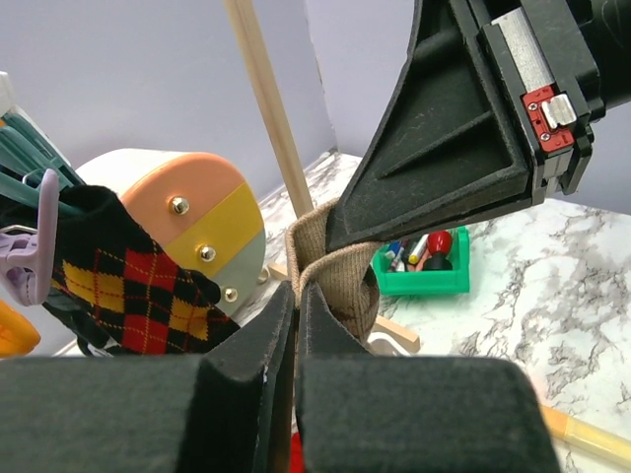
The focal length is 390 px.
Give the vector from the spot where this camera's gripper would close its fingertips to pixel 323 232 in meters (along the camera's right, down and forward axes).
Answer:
(0.009, -0.023, 0.016)

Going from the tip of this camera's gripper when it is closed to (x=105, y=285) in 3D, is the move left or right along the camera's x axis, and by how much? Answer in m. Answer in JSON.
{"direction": "left", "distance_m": 0.123}

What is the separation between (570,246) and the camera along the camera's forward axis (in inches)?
21.09

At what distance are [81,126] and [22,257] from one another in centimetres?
49.0

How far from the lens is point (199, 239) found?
485 millimetres

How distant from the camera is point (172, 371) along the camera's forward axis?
0.032 meters

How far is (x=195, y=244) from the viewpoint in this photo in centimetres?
48.0

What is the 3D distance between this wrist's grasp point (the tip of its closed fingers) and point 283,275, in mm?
453

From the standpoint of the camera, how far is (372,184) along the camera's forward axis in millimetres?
159

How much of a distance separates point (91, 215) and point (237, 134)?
574 mm

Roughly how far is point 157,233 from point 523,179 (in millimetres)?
401

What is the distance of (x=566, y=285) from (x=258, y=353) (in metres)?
0.527

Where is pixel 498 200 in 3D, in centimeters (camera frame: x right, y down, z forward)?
(6.9, -1.6, 14.7)

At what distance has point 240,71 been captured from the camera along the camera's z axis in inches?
27.72

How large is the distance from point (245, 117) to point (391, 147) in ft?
2.104

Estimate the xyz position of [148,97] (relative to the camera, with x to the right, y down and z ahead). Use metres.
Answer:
(-0.265, -0.224, 0.596)

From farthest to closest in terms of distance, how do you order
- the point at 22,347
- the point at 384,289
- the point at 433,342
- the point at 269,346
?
the point at 384,289, the point at 433,342, the point at 22,347, the point at 269,346

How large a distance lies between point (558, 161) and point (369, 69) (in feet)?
2.340

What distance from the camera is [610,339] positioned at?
0.422 m

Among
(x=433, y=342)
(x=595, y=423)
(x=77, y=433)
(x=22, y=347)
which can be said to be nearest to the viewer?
(x=77, y=433)

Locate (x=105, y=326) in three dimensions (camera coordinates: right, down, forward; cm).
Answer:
(-14.8, 5.9, 26.6)

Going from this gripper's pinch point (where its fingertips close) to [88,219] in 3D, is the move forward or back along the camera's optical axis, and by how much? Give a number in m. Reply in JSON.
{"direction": "forward", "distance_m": 0.048}

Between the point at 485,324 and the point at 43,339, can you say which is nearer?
the point at 485,324

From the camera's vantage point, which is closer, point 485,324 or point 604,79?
point 604,79

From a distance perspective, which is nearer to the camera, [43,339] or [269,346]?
[269,346]

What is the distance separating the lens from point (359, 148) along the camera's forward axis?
91.0 cm

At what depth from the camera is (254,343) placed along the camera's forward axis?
0.086 m
